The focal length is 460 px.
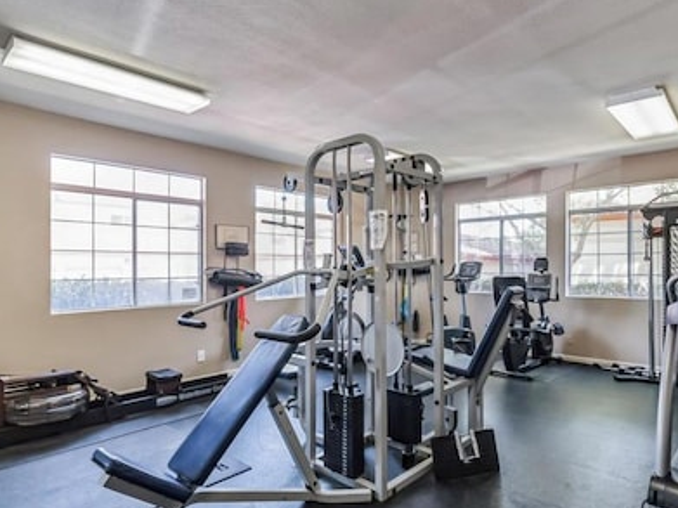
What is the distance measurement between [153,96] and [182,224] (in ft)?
6.13

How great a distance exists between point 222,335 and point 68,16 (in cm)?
360

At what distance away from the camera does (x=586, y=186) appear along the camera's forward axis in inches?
229

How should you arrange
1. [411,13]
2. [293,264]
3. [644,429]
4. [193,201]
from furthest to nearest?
[293,264]
[193,201]
[644,429]
[411,13]

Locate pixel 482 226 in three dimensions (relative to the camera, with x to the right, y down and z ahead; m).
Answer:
(2.34, -0.43, 7.12)

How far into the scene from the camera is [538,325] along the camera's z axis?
5617 mm

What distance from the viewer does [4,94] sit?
410 cm

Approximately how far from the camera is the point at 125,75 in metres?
3.41

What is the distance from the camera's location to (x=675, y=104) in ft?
12.1

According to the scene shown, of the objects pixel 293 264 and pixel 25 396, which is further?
pixel 293 264

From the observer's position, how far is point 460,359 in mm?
3461

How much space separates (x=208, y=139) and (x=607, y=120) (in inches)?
160

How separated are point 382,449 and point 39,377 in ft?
9.99

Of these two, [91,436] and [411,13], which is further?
[91,436]

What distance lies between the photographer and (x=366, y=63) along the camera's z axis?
3.12 metres

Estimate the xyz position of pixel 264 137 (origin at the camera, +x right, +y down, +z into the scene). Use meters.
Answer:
(-0.75, -1.22, 5.03)

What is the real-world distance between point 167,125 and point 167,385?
100 inches

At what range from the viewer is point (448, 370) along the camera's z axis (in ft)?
10.7

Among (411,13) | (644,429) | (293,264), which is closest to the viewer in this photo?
(411,13)

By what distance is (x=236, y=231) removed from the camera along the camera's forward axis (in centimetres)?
567

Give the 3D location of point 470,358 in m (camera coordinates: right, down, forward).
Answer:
(1.01, 0.79, 3.32)

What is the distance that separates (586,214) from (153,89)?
17.3 feet

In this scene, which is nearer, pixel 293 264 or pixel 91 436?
pixel 91 436
